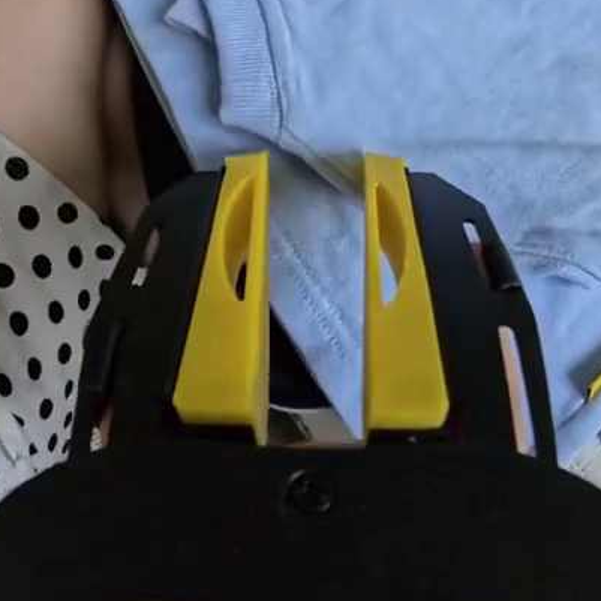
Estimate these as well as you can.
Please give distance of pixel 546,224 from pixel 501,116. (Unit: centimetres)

I'd say 6.8 centimetres.

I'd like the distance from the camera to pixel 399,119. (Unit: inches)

Roughly 8.6 inches from the viewpoint.

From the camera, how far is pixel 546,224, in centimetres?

Depth: 20.7 centimetres.

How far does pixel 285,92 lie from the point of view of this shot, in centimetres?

Pixel 285,92 sits about 21.8 centimetres away.

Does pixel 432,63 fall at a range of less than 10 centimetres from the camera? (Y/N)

N

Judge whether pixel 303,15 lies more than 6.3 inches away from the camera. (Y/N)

Y

